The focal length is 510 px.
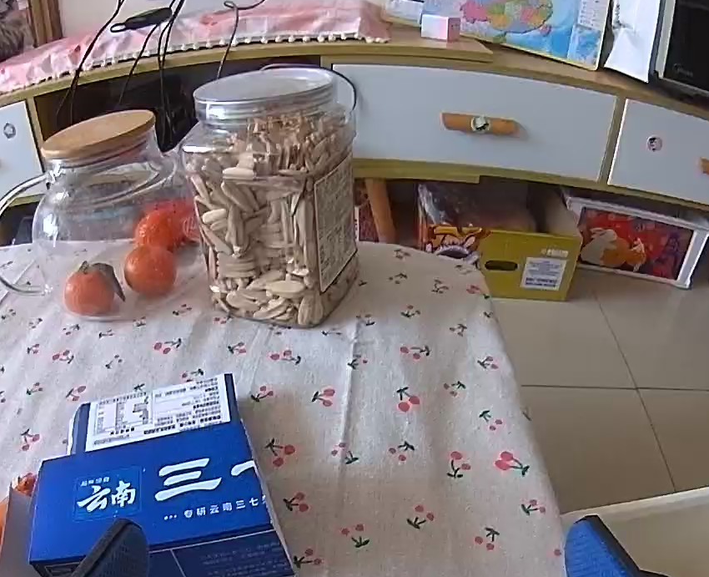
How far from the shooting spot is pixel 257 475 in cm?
19.4

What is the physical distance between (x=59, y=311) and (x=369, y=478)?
0.273m

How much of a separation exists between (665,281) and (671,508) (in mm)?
844

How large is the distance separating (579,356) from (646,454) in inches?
8.09

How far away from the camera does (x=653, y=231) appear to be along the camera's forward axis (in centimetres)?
91.2

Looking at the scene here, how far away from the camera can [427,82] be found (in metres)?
0.768

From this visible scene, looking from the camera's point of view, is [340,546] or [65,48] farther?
[65,48]

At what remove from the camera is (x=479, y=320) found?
34.4cm

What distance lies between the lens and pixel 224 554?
17.5 cm

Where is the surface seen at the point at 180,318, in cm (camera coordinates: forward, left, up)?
(33.8, 11.9, -1.8)

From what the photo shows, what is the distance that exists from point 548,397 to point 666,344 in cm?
30.5

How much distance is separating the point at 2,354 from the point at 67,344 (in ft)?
0.188

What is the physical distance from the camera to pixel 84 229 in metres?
0.314

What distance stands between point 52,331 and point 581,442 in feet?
2.089

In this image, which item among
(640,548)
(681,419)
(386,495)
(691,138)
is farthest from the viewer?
(691,138)

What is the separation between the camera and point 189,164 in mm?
287

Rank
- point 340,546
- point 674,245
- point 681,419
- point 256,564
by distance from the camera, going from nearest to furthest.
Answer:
1. point 256,564
2. point 340,546
3. point 681,419
4. point 674,245

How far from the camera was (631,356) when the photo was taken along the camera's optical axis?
77.2cm

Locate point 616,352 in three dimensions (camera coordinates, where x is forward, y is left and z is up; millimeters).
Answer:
(780, -439, -93)

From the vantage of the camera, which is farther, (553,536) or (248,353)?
(248,353)

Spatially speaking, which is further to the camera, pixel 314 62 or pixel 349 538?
pixel 314 62

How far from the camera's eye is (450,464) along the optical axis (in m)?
0.249

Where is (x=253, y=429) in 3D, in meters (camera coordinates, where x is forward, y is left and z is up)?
(0.261, 0.054, -0.073)
